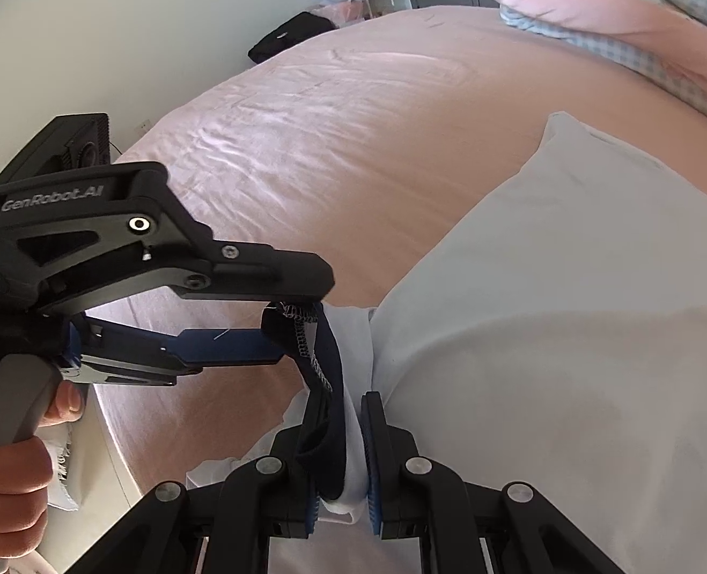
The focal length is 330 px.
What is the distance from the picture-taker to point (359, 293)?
18.9 cm

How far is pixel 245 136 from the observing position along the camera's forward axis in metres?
0.37

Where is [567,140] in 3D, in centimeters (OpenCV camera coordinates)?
(17.3, -12.3, 21.0)

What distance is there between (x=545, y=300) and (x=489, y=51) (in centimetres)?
54.7

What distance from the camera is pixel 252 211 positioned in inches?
10.55

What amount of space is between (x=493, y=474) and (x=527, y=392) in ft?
0.12

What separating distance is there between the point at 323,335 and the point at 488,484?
0.09m

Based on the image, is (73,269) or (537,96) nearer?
(73,269)

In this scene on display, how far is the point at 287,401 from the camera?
0.516ft

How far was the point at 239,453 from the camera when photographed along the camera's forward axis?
0.477ft

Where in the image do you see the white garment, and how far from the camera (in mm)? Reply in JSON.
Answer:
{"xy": [589, 371], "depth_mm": 112}

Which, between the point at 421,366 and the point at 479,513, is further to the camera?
the point at 421,366

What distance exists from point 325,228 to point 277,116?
0.26 meters

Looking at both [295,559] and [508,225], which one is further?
[508,225]

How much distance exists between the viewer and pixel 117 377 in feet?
0.45

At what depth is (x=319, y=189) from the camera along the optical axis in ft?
0.86

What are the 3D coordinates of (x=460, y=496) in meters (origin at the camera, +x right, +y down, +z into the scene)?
(0.025, 0.048, 0.062)

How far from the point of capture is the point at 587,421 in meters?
0.10
